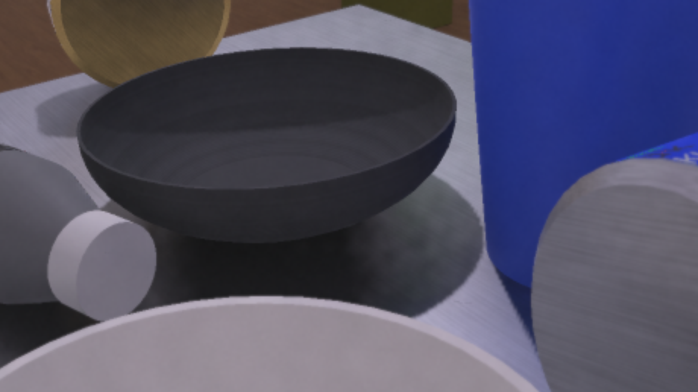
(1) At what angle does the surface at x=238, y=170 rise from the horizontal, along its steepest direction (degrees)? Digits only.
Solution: 0
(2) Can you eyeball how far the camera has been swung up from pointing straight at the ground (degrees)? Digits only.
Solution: 64
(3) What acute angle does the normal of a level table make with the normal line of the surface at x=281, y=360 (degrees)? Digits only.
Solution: 55
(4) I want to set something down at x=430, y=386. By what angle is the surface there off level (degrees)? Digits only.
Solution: 56
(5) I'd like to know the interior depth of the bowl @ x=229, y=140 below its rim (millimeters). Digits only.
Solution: 35
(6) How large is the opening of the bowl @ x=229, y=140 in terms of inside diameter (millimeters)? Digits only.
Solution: 132
